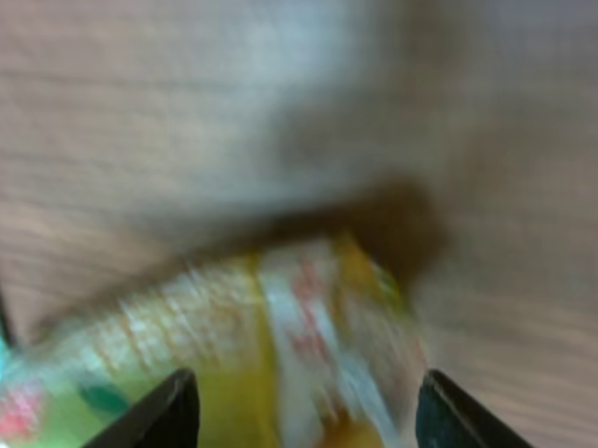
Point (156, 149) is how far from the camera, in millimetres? 124 mm
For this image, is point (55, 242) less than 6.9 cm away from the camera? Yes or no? No
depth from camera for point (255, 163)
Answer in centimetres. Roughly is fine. 12 cm
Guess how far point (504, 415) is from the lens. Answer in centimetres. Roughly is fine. 15 cm
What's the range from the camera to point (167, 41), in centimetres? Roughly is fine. 11 cm
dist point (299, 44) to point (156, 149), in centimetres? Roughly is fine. 5 cm
